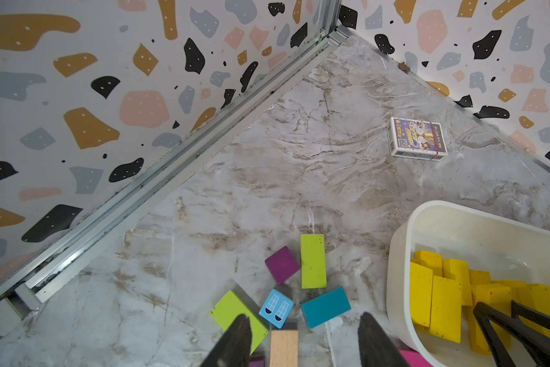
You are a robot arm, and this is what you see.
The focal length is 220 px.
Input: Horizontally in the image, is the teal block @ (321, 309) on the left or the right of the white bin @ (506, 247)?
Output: Left.
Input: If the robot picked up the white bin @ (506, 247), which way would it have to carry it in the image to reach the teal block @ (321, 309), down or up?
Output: Down.
